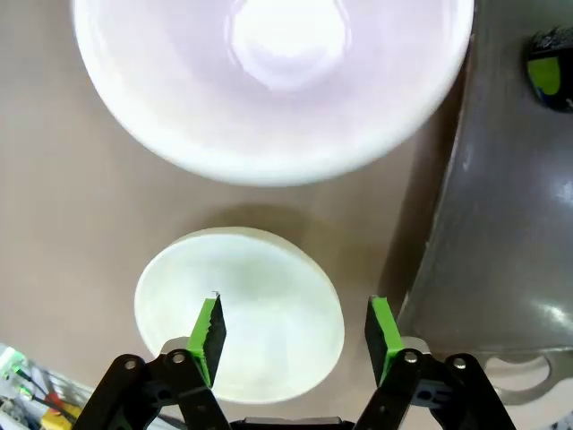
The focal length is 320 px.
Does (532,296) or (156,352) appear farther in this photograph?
(532,296)

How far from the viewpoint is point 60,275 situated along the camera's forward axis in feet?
0.72

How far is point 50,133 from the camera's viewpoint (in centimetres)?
17.9

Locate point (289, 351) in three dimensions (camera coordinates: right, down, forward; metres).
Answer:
(0.001, 0.067, 0.160)

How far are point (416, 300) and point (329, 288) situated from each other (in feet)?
0.28

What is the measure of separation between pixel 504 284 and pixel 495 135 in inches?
4.04

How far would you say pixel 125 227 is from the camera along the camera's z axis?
198 millimetres

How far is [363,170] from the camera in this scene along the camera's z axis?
0.568ft

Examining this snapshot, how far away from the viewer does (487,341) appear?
0.20 m

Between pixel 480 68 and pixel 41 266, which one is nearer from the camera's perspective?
pixel 480 68

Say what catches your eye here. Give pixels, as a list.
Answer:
- white bowl [240, 313]

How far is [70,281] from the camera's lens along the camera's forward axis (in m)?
0.22

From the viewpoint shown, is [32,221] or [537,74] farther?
[32,221]

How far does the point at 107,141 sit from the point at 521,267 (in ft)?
0.94

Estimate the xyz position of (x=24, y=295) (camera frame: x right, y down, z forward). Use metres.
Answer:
(-0.253, 0.071, 0.234)

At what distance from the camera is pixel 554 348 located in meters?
0.20

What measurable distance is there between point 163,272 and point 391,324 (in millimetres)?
105

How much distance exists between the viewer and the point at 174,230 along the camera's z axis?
0.20m
